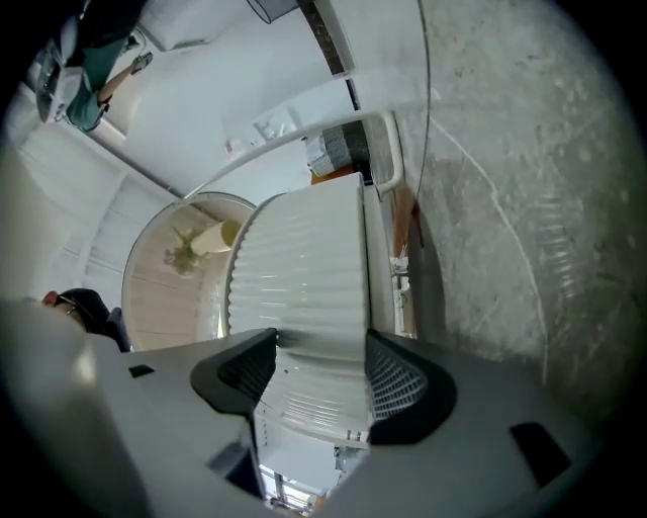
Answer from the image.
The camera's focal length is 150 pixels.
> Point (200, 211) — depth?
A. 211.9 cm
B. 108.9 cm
A
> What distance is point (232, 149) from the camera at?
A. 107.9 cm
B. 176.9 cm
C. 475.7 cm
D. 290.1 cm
A
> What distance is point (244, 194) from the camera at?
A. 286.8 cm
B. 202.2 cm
B
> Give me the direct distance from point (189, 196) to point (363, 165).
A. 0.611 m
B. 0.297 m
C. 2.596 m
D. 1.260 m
D
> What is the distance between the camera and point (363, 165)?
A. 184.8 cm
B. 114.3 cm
B
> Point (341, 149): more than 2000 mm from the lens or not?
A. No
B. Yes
A
